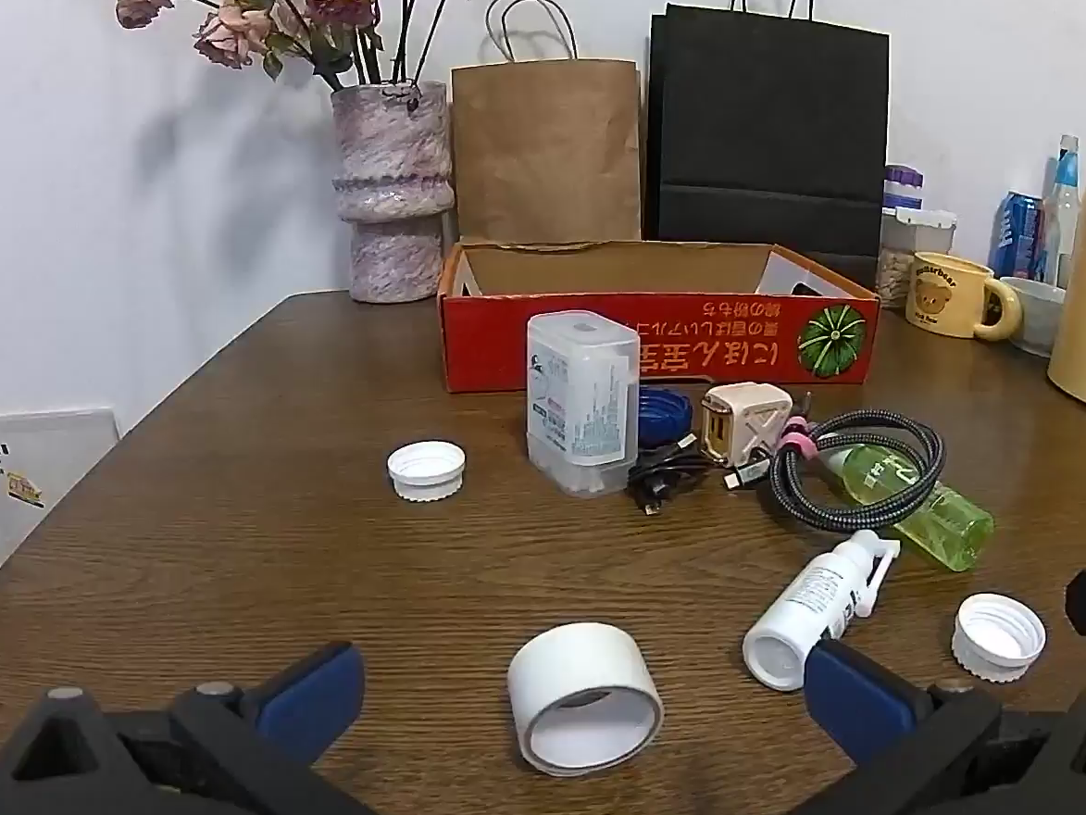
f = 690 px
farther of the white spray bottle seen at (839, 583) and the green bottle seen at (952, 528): green bottle
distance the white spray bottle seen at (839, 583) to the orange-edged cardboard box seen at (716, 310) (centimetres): 27.1
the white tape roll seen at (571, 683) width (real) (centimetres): 4.2
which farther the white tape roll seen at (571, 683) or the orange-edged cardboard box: orange-edged cardboard box
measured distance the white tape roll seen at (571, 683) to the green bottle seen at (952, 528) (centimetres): 20.4
